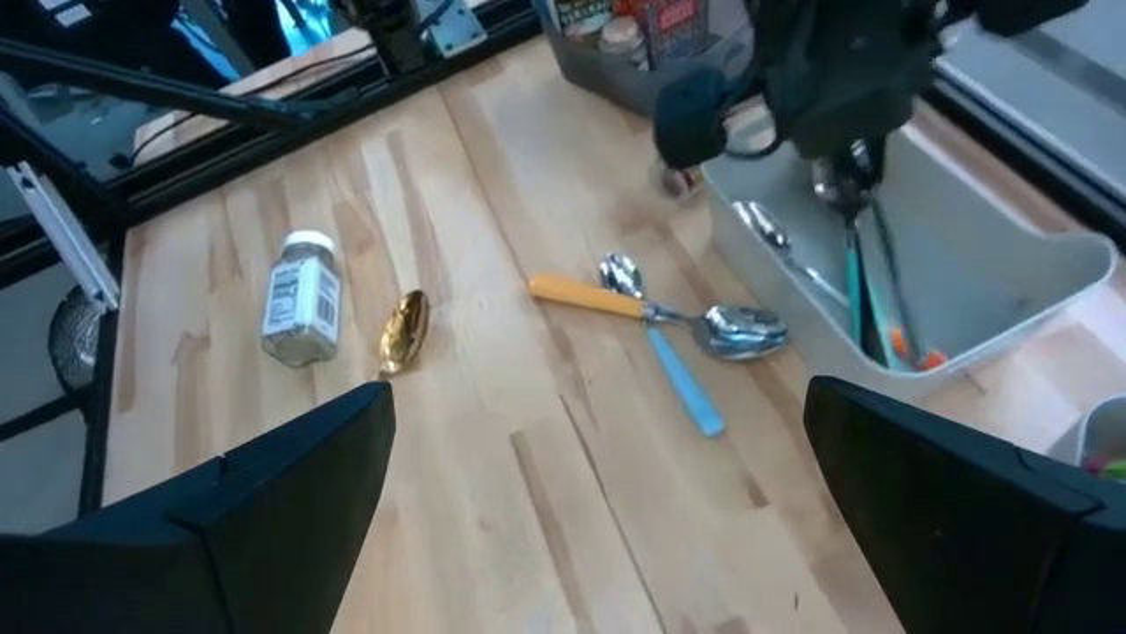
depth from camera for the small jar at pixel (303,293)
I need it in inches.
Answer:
roughly 17.8 inches
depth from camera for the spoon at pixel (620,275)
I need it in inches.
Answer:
roughly 16.6 inches
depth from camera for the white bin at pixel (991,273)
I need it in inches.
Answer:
roughly 14.1 inches
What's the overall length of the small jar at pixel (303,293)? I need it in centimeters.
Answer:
roughly 11.5 centimeters
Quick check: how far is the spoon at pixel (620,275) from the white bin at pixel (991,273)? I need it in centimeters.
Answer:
roughly 23.7 centimeters
